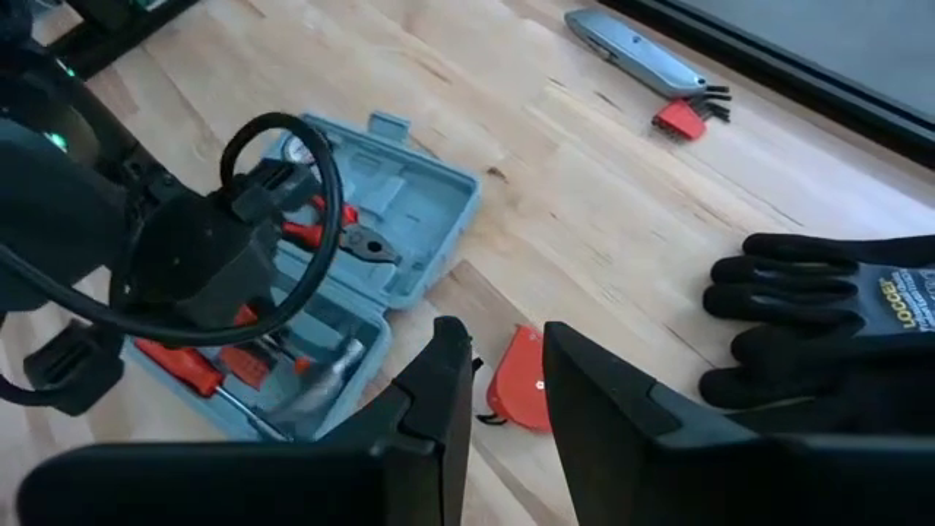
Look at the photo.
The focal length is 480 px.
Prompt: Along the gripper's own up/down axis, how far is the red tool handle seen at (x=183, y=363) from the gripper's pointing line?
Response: Down: 134 millimeters.

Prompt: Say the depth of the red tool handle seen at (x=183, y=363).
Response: Approx. 347 millimeters.

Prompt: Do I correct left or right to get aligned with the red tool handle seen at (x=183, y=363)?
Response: Left.

